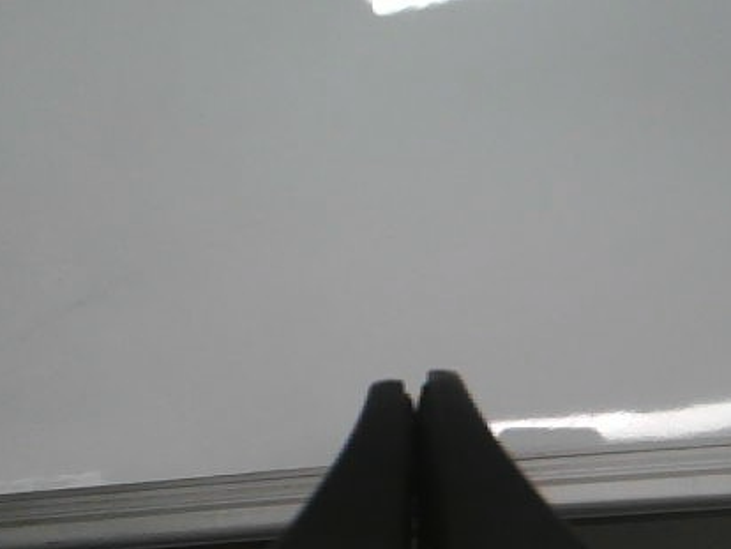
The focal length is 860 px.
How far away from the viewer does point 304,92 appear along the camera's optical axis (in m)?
0.324

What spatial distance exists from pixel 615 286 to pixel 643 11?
100mm

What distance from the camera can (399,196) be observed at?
0.308 metres

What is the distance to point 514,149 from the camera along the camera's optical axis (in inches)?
11.84

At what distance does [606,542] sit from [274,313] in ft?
0.444

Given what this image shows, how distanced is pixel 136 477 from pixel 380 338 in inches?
3.80

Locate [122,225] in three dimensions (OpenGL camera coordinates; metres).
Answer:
(-0.091, 0.019, -0.331)

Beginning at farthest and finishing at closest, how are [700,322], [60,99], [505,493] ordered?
[60,99]
[700,322]
[505,493]

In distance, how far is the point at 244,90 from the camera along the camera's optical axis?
33.0cm

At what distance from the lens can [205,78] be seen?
13.21 inches

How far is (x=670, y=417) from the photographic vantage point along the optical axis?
0.273 m

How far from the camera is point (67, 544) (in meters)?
0.307

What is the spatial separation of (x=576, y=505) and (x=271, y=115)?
17.4cm

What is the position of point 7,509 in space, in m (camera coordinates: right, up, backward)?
(-0.123, -0.081, -0.319)

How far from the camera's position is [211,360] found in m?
0.313

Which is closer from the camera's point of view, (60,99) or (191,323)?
(191,323)

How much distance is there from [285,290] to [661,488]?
0.140 metres

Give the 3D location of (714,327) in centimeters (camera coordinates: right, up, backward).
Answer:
(11.2, -1.7, -27.5)

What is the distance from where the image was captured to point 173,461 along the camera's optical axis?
0.309 metres

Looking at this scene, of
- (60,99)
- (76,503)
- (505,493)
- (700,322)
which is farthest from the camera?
(60,99)

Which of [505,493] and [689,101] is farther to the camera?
[689,101]

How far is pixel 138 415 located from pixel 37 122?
12.5 cm

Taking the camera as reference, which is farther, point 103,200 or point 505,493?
point 103,200
